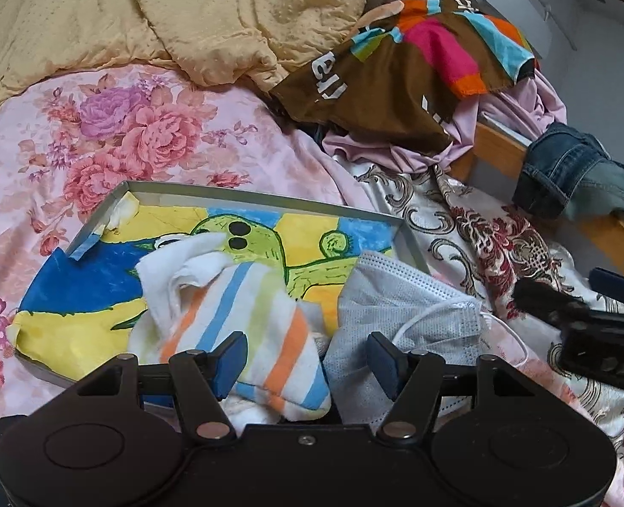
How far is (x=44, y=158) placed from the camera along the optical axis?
337 millimetres

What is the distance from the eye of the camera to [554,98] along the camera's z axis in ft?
1.60

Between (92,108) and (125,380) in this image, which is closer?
(125,380)

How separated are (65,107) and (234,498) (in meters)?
0.59

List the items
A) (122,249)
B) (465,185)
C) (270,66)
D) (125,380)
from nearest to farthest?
(125,380) < (122,249) < (465,185) < (270,66)

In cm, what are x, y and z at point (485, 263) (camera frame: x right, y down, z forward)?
(18.6, 1.0, 30.6)

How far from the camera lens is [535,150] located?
320mm

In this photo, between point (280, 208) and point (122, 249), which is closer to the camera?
point (122, 249)

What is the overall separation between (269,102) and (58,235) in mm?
423

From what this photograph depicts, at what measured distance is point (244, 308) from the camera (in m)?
0.18

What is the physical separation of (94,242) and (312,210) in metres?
0.24

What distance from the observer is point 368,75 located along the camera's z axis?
45.3 cm

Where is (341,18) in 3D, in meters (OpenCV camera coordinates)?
(0.063, -0.484, 0.524)

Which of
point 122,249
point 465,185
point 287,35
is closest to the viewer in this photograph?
point 122,249

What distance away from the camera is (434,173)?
44.3cm

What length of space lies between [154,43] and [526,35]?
1754 millimetres

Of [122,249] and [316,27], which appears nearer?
[122,249]

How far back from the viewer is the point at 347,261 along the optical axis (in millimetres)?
343

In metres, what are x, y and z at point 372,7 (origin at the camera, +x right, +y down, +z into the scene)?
(0.129, -0.525, 0.521)

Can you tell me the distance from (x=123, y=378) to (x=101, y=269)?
9.44 inches

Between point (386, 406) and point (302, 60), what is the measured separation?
59.4cm

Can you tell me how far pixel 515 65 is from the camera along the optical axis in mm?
384

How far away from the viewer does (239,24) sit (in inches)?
22.94
